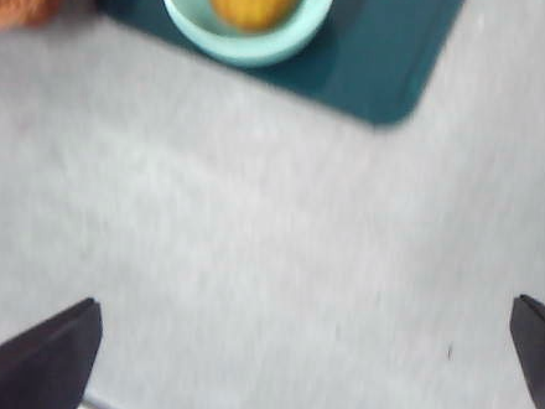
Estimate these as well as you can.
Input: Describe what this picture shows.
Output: A blurry view of a pale grey surface with a light green bowl holding a rounded item on a dark teal mat or tray at the top, part of a brownish-orange object in the top left corner, and dark gripper fingers at the lower edges.
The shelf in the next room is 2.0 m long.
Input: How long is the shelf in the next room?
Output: 2.0 m
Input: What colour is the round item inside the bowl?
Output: Yellowish orange
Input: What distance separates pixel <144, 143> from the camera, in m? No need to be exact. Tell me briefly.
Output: Its depth is about 0.42 m.
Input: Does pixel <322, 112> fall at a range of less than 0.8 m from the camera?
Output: yes
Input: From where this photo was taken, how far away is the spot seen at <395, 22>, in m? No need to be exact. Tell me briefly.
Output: I'd say 0.42 m.
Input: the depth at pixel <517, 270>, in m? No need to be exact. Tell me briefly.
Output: Estimated at 0.38 m.
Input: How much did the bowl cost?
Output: Can't tell from the photo
